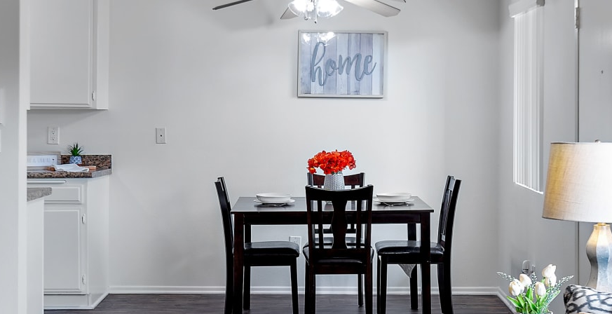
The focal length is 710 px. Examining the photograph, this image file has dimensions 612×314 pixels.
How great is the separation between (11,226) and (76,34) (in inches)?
76.3

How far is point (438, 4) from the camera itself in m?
5.00

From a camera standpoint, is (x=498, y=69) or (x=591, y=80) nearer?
(x=591, y=80)

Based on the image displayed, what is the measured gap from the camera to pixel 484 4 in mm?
4996

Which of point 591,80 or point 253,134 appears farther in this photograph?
point 253,134

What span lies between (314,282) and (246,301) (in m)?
0.78

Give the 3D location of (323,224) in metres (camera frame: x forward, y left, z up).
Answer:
(4.40, -0.11, -0.42)

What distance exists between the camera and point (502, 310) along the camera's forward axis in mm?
4521

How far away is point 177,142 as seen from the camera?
503 centimetres

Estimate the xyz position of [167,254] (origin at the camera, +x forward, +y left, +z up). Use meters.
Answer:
(5.07, 0.98, -0.69)

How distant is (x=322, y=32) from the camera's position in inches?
196

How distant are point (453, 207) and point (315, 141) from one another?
1235 mm

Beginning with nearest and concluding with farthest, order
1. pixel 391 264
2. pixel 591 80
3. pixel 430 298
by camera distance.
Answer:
1. pixel 591 80
2. pixel 430 298
3. pixel 391 264

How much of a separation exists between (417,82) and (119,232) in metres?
2.37

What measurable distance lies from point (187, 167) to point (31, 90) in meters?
1.14

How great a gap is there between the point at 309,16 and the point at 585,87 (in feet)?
5.91

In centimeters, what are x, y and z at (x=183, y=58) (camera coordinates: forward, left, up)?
(501, 86, 69)

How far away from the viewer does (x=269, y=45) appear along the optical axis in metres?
5.00

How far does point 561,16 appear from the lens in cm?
369

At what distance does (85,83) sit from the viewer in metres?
4.77

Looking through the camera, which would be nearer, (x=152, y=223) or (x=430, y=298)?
(x=430, y=298)

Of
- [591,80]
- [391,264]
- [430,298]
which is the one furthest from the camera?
[391,264]

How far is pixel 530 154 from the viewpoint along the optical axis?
14.0 ft
